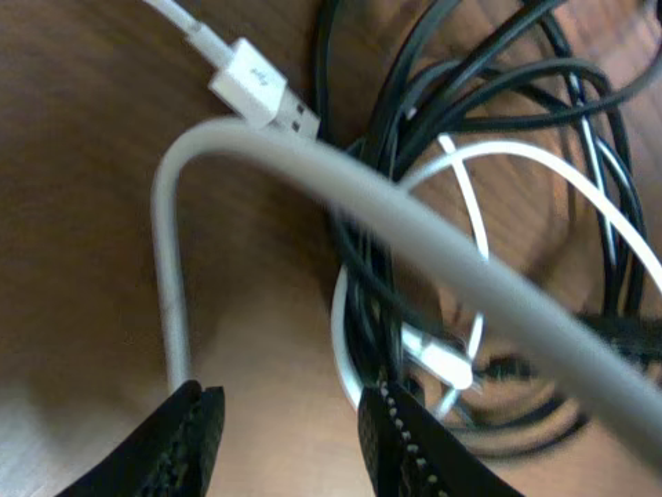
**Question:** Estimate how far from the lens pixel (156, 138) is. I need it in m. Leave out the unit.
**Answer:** 0.090

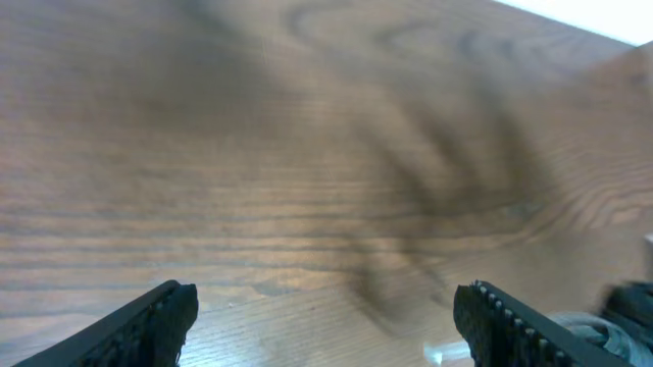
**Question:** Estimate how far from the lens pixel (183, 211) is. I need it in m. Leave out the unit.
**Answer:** 0.247

